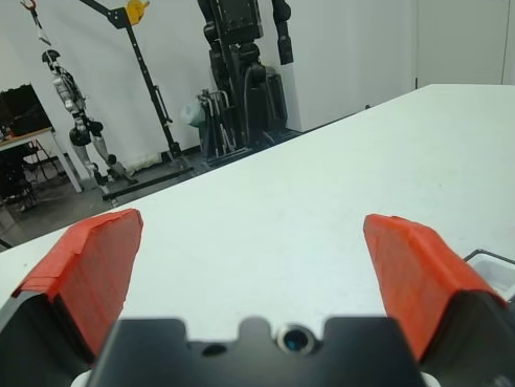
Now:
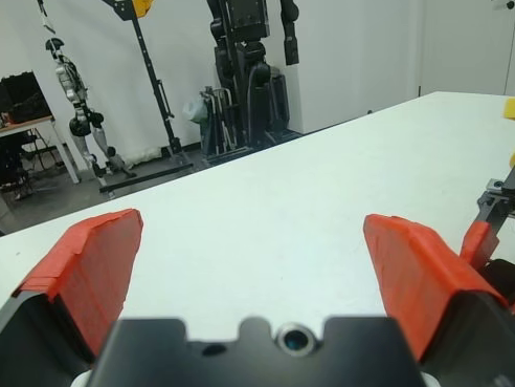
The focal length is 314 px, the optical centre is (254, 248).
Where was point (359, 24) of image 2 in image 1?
[353, 20]
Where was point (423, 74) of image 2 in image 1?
[419, 68]
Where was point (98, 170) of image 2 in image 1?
[100, 178]
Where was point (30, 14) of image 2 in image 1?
[26, 27]
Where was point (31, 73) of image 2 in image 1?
[30, 86]
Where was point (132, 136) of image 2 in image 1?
[132, 143]
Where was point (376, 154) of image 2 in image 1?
[373, 151]
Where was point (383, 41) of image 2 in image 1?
[378, 35]
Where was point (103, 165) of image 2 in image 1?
[104, 173]
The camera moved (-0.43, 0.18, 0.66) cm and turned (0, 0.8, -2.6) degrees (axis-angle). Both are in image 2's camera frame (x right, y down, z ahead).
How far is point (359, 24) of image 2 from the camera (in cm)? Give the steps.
In image 1: (353, 20)
Lens distortion: small
Corrected for the turn = (353, 20) rotated by (0, -0.8, 2.6) degrees = (358, 26)
Disparity in y = 26 - 24 = 2 px, too small to triangulate
Estimated depth ≈ 287.3 cm
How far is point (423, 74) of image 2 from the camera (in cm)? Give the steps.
In image 1: (419, 68)
Lens distortion: small
Corrected for the turn = (419, 68) rotated by (0, -0.8, 2.6) degrees = (421, 77)
Disparity in y = 77 - 74 = 3 px, too small to triangulate
Estimated depth ≈ 298.8 cm
